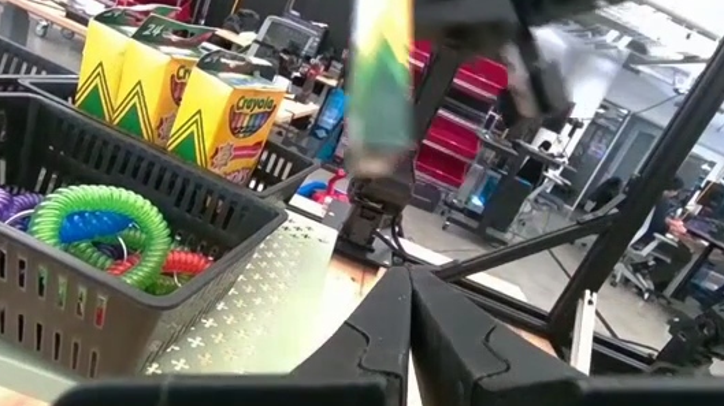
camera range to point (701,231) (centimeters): 369.6
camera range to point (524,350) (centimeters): 6.3
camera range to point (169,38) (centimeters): 26.9
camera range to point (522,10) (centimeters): 28.7
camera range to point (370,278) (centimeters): 66.3
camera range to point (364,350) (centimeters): 6.5
